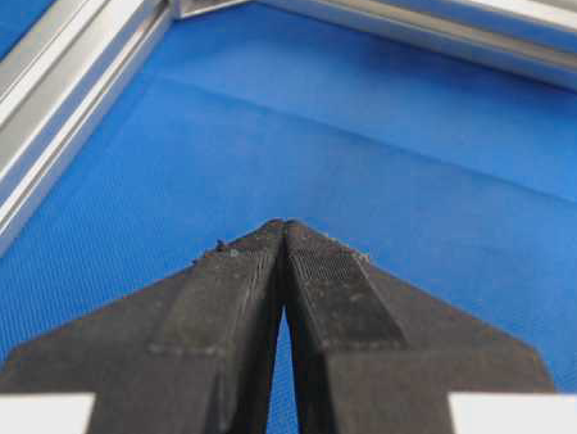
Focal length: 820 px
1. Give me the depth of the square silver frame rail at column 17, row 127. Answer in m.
0.276 m.
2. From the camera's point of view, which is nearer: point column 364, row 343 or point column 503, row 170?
Point column 364, row 343.
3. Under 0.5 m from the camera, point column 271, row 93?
Yep.
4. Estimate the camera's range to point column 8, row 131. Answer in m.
0.276 m.
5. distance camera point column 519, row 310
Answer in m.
0.261 m.
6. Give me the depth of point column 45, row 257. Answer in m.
0.263 m.
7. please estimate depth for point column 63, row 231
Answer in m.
0.270 m.
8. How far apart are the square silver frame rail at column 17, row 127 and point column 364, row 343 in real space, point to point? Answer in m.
0.223 m.
